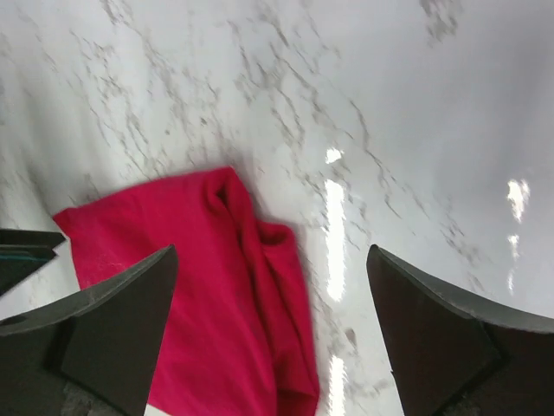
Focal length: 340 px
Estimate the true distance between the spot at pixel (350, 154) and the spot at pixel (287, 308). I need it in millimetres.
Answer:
117 mm
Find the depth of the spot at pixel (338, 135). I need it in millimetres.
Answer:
195 mm
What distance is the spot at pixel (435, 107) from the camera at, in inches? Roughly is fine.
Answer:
7 in
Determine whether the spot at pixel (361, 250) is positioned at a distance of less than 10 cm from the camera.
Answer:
no
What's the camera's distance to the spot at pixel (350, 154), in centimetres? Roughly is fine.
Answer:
20 cm
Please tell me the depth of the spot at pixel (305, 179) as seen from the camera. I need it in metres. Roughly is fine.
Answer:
0.21 m
